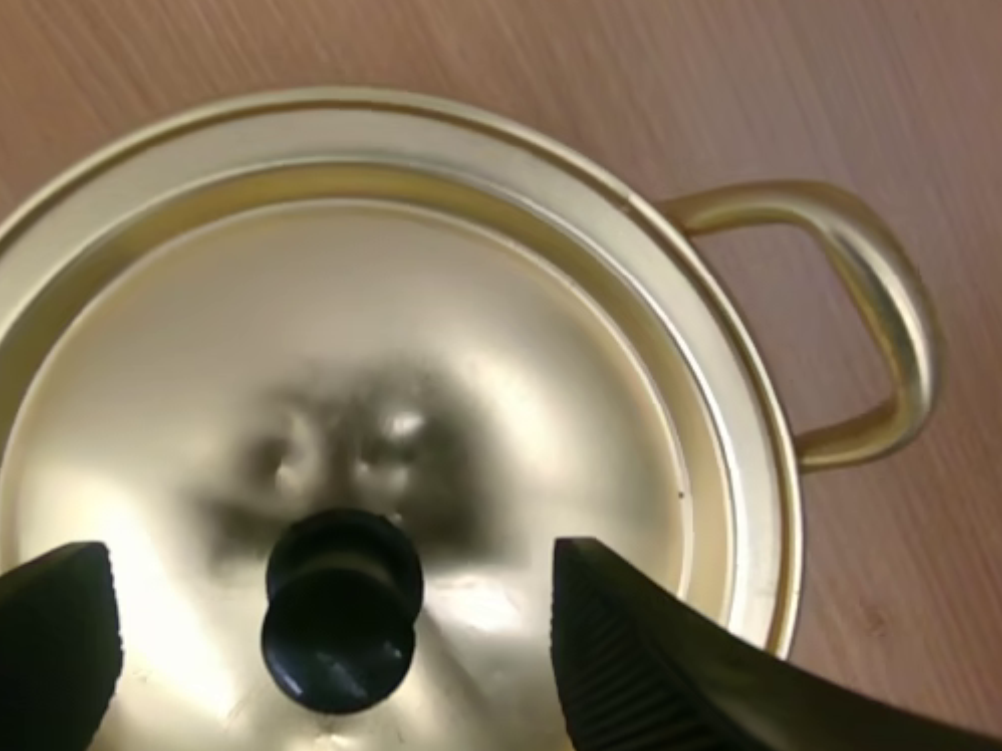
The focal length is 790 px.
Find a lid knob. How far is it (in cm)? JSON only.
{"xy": [344, 573], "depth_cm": 11.8}
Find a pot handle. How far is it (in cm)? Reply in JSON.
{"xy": [878, 276], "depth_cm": 12.0}
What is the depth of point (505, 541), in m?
0.147
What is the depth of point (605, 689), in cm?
9.4
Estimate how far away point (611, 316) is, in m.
0.144
